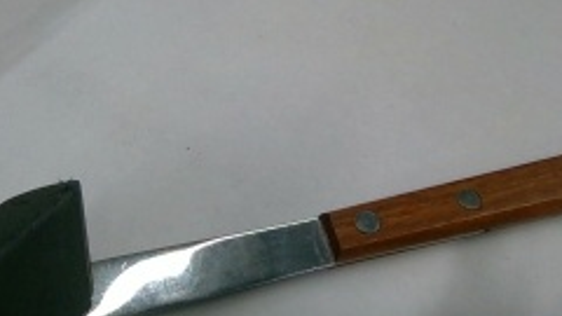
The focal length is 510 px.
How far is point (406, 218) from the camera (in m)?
0.12
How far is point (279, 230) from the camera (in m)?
0.12
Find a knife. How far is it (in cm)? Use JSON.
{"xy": [146, 282], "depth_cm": 11.6}
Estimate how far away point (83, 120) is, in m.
0.15
